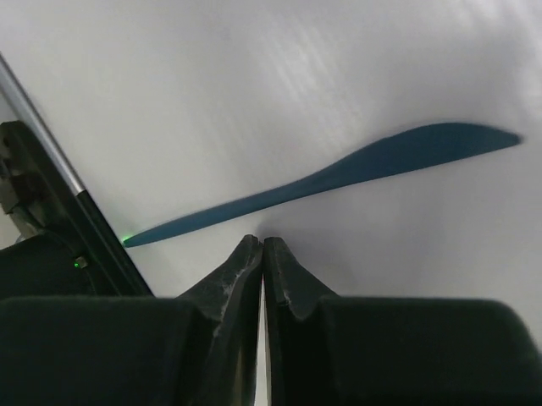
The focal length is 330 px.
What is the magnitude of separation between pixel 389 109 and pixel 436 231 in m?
0.045

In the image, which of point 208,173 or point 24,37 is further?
point 24,37

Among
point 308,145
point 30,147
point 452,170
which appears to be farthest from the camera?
point 30,147

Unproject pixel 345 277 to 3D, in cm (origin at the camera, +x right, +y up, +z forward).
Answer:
(3.2, -3.2, 13.8)

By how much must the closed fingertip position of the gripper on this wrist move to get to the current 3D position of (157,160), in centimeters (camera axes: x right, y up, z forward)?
(-5.3, 3.9, 1.7)

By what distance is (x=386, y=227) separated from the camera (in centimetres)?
12.3

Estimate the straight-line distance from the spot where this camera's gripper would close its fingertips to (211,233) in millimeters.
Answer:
31

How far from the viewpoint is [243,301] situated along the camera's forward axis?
0.079 meters

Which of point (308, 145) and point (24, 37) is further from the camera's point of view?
point (24, 37)

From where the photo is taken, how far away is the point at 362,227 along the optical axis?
5.02 inches

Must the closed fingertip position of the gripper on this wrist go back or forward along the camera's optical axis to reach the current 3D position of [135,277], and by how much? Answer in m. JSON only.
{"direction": "forward", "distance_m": 0.060}

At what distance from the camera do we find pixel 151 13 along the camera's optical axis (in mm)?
140

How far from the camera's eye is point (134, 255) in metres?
0.204

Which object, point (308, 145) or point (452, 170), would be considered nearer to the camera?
point (452, 170)

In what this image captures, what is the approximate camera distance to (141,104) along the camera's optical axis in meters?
0.159

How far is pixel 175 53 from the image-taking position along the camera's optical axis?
0.141 m

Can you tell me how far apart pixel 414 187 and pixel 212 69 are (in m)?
0.091

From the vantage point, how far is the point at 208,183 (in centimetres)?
15.6

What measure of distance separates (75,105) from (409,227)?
181 millimetres

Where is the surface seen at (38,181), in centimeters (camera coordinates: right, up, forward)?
(-14.9, 1.2, 21.3)

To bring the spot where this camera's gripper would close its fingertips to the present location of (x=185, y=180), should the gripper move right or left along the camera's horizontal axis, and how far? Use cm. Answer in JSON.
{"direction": "left", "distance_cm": 3.8}

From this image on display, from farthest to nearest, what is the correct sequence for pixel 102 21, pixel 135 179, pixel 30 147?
1. pixel 30 147
2. pixel 135 179
3. pixel 102 21

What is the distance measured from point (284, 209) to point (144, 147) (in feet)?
0.264

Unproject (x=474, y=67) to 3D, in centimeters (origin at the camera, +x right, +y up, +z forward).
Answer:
(5.9, 3.9, 9.5)

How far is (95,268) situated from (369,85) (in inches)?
7.52

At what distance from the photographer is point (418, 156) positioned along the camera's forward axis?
0.360ft

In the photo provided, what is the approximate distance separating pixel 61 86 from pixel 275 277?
16.9cm
